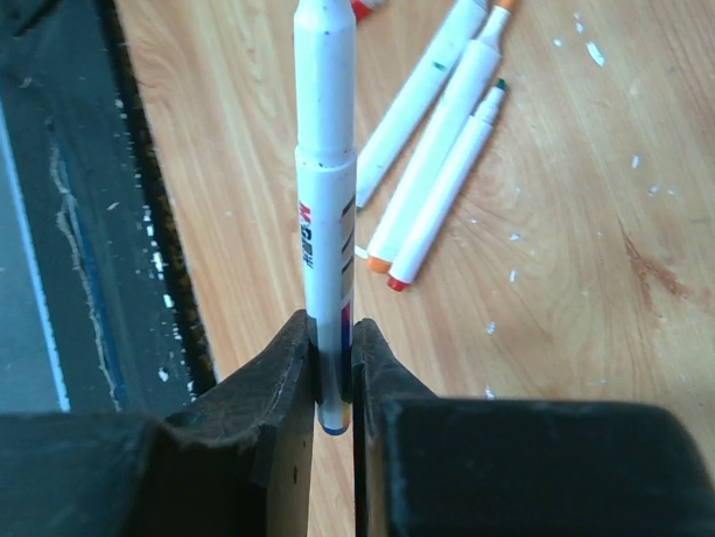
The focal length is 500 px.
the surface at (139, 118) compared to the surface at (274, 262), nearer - The surface at (274, 262)
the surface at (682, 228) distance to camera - 15.5 centimeters
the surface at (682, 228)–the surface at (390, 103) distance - 11.4 centimeters
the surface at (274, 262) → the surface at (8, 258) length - 24.3 centimeters
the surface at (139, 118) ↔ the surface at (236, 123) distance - 7.7 centimeters
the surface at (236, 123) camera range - 24.5 centimeters
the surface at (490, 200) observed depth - 18.5 centimeters
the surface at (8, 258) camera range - 35.6 centimeters
